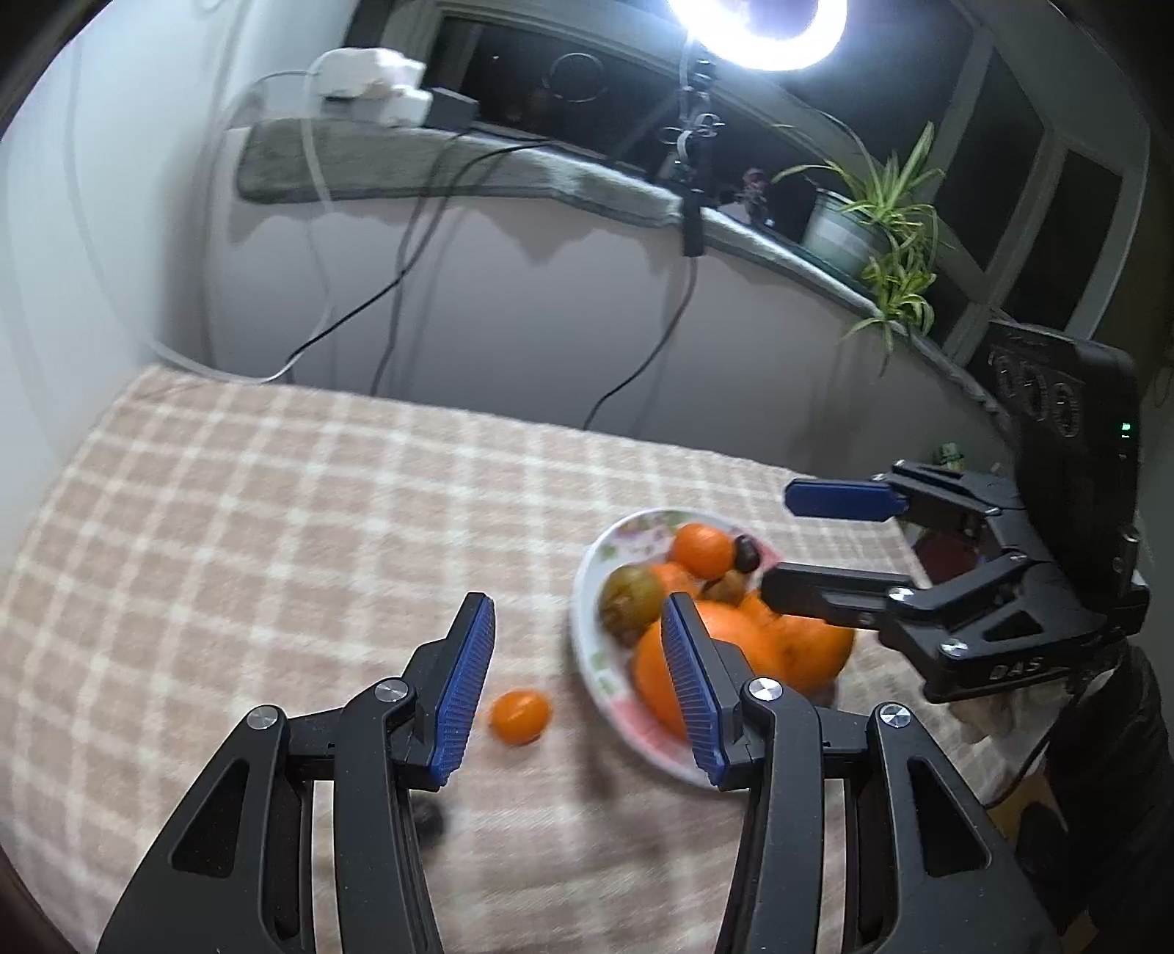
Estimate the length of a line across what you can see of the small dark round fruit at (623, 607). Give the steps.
Actual size: about 3.5 cm
Edges: (605, 627), (655, 574)
Apparent size = sqrt((655 - 605)^2 + (627 - 574)^2) = 73 px
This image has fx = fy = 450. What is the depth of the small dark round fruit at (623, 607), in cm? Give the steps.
Depth = focal length * actual size / apparent size = 450 * 3.5 / 73 = 21.6 cm
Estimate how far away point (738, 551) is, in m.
0.272
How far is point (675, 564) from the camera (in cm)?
25.4
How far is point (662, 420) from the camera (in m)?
0.575
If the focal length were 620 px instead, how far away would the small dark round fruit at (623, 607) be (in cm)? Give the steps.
Depth = focal length * actual size / apparent size = 620 * 3.5 / 73 = 29.7 cm
